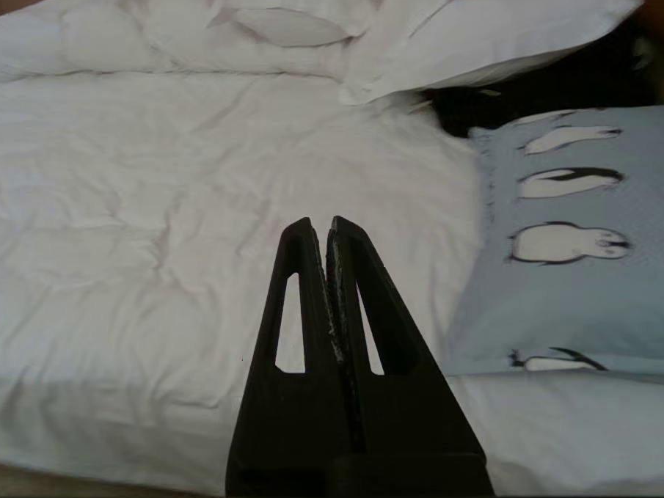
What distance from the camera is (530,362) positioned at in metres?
0.516

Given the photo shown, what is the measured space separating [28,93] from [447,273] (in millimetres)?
1391

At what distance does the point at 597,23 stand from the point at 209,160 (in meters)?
0.785

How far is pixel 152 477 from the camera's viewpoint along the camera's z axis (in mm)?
702

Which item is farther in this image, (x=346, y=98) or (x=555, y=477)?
(x=346, y=98)

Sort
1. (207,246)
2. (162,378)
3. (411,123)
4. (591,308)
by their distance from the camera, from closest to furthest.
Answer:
(591,308), (162,378), (207,246), (411,123)

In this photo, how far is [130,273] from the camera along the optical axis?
29.02 inches

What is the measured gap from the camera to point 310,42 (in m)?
1.282

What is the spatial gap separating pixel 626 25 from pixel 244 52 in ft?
3.121

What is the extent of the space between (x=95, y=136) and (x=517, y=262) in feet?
3.405

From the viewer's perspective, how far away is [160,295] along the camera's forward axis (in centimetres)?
69.3

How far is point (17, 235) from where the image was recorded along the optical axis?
0.828 meters

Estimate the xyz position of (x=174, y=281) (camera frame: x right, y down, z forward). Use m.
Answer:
(-0.246, 0.050, 0.716)

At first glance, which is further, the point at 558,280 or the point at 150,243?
the point at 150,243

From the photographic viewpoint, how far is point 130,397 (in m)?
0.612

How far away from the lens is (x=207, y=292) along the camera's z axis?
695 mm

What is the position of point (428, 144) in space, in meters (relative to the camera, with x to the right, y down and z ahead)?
(0.198, -0.218, 1.012)

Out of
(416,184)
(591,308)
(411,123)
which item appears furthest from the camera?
(411,123)

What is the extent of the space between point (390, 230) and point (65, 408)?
561 mm

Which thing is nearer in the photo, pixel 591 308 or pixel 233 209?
pixel 591 308

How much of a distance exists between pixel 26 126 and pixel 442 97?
1.084 metres

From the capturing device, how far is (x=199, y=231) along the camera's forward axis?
0.813 metres

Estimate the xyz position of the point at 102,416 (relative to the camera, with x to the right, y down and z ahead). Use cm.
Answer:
(-32.3, 23.7, 63.5)
